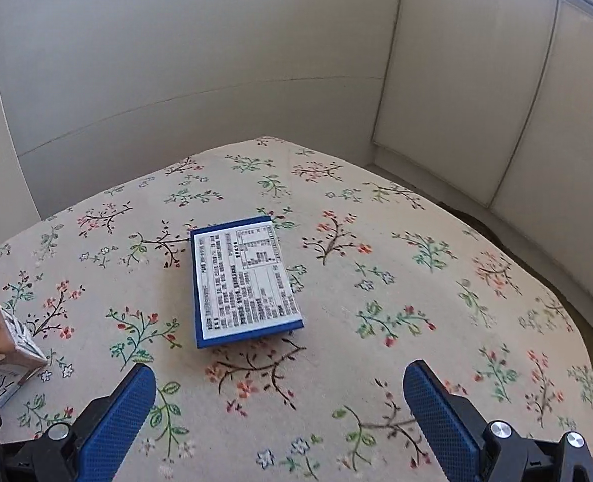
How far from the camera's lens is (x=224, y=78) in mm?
461

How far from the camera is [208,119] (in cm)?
48.5

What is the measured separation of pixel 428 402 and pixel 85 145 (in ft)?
1.54

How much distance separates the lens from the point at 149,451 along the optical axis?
0.12 meters

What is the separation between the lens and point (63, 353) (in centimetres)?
15.1

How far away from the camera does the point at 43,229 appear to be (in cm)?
24.1

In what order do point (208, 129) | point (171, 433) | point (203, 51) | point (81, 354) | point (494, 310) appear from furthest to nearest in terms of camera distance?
point (208, 129)
point (203, 51)
point (494, 310)
point (81, 354)
point (171, 433)

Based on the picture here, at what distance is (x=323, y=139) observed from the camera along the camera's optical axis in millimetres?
741

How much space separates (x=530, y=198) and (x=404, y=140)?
378 millimetres

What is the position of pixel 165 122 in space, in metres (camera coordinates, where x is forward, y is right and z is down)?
(0.431, -0.200, -0.192)

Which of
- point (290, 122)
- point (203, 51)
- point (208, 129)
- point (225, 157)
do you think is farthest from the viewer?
point (290, 122)

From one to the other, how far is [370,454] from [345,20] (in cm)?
74.1

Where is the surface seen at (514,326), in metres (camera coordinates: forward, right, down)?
(0.200, 0.180, 0.062)

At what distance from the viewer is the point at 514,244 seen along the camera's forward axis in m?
0.68

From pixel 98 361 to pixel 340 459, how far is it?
0.508ft

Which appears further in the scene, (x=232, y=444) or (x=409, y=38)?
(x=409, y=38)

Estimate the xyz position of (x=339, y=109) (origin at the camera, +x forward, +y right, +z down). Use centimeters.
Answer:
(71.5, 10.8, -32.9)

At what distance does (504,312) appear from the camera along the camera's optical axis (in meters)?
0.21

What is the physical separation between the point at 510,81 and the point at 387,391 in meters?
0.73

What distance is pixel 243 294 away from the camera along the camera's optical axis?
178 mm

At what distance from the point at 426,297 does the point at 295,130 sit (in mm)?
536

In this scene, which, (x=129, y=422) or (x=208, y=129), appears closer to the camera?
(x=129, y=422)

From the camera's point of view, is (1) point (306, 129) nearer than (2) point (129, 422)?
No
